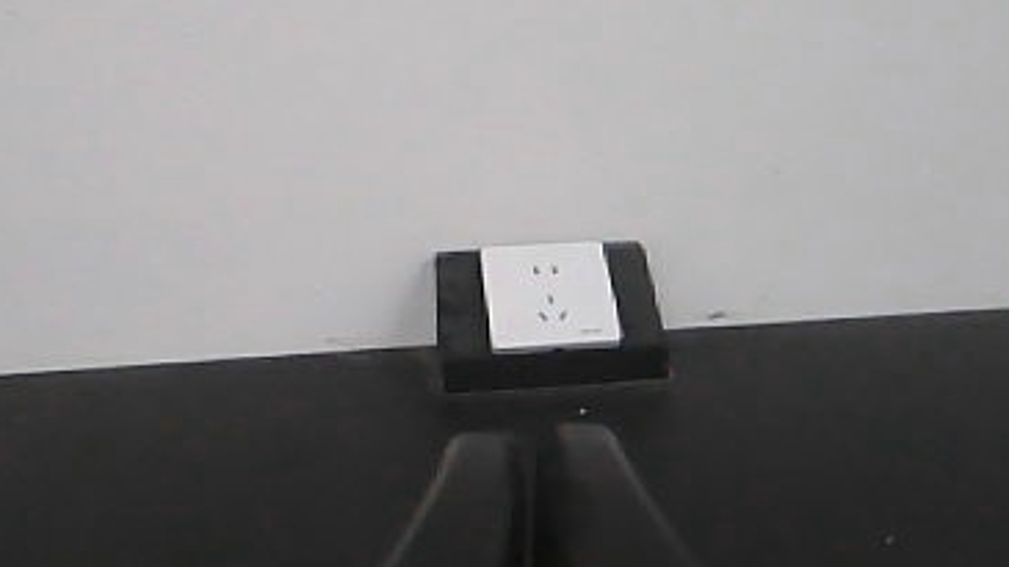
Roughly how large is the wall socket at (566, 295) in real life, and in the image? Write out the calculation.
Real size ~ 8.9 cm
Opposite edges: (483, 301), (613, 292)
Size in the image = sqrt((613 - 483)**2 + (301 - 292)**2) = 130 px
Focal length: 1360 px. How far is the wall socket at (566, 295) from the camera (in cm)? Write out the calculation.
Distance from the camera = focal length * real size / size in the image = 1360 * 8.9 / 130 = 93.1 cm
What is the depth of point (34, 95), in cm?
89.2
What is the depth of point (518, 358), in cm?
88.8
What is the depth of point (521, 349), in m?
0.889
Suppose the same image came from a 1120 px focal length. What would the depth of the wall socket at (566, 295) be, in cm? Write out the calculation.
Distance from the camera = focal length * real size / size in the image = 1120 * 8.9 / 130 = 76.7 cm
